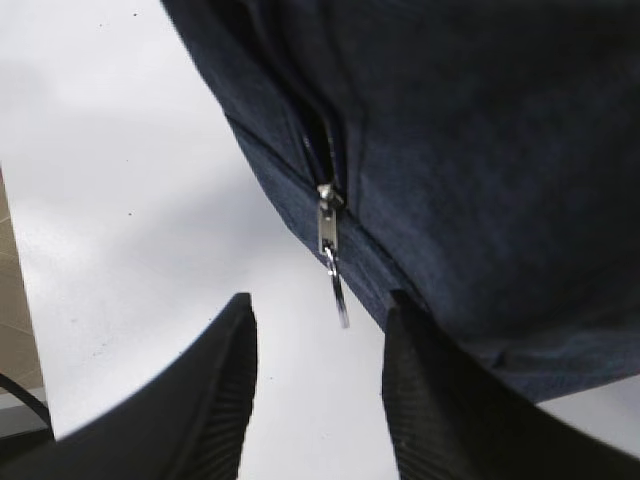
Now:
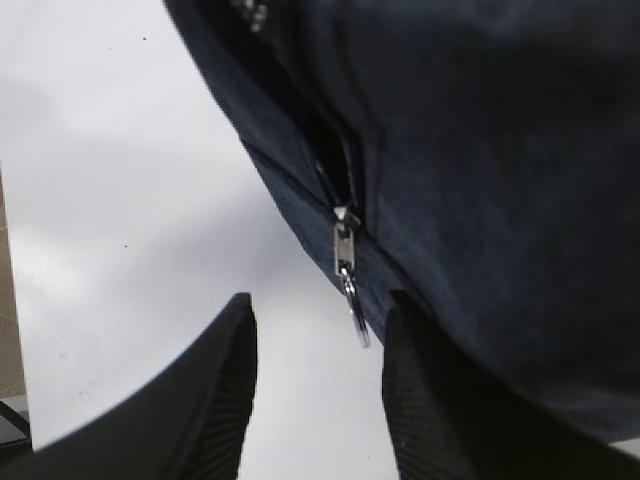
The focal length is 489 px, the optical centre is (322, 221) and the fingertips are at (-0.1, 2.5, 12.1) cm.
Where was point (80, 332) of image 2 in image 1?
[89, 297]
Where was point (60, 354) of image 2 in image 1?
[70, 319]
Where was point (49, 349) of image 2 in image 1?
[60, 315]
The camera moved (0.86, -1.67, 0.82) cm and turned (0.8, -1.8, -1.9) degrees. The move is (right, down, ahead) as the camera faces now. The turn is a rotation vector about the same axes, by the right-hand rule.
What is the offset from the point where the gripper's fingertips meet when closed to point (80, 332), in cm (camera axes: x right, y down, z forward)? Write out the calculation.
Same point in image 1: (89, 297)
Lens distortion: small
Corrected for the turn = (89, 297) rotated by (-0.8, 1.8, 1.9) degrees = (105, 295)
Disparity in y = 295 - 332 = -37 px
Pixels from centre = 295 - 221 = 74 px
Depth = (focal length * move down - pixels from centre * move ahead) / disparity = (489 * (-1.67) - 74 * 0.82) / (-37) = (-816.63 - 60.68) / (-37) = -877.31 / (-37) = 23.7 cm
Right of the camera ≈ -11.6 cm
Down from the camera ≈ 5.3 cm
From the fingertips = (right, down, depth) - fingertips = (-11.6, 5.3, 23.7) - (-0.1, 2.5, 12.1) = (-11.5, 2.8, 11.6) cm
Is that point where the fingertips would close? no
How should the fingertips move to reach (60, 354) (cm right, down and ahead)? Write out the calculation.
Same point in image 1: (70, 319)
Lens distortion: small
Corrected for the turn = (70, 319) rotated by (-0.8, 1.8, 1.9) degrees = (85, 316)
Disparity in y = 316 - 354 = -38 px
Pixels from centre = 316 - 221 = 95 px
Depth = (focal length * move down - pixels from centre * move ahead) / disparity = (489 * (-1.67) - 95 * 0.82) / (-38) = (-816.63 - 77.9) / (-38) = -894.53 / (-38) = 23.5 cm
Right of the camera ≈ -12.4 cm
Down from the camera ≈ 6.3 cm
From the fingertips = (right, down, depth) - fingertips = (-12.4, 6.3, 23.5) - (-0.1, 2.5, 12.1) = (-12.3, 3.8, 11.4) cm
Is that point where the fingertips would close? no
